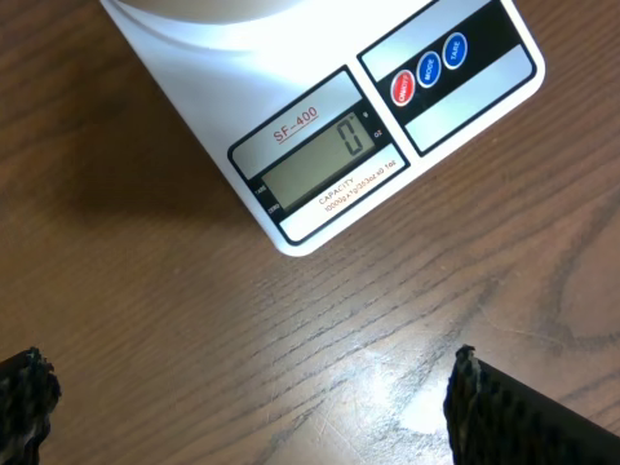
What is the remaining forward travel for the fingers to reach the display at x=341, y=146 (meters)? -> Looks like 0.121 m.
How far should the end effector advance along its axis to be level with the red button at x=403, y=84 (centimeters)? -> 13.1 cm from the fingertips.
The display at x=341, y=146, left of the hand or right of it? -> The answer is right.
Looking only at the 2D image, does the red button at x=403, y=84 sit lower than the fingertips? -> No.
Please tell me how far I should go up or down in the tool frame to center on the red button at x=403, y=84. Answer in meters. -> You'd move 0.049 m up.
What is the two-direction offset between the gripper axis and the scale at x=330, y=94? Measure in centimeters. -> Move the gripper 3.5 cm right and 4.5 cm up.
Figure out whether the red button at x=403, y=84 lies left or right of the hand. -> Right, judging by the image.
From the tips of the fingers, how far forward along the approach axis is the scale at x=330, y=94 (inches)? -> About 5.0 in.
